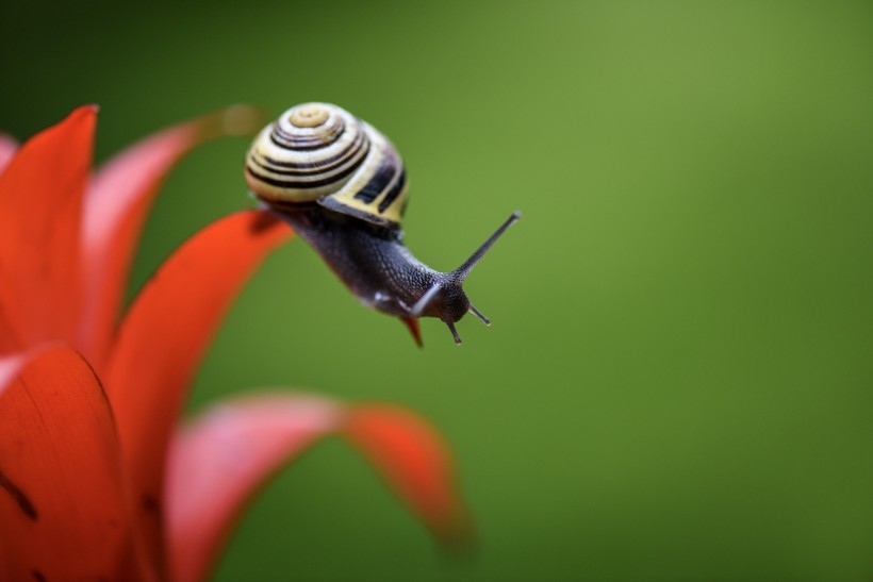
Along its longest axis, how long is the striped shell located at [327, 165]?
approximately 0.7 inches
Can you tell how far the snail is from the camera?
approximately 6.7 inches
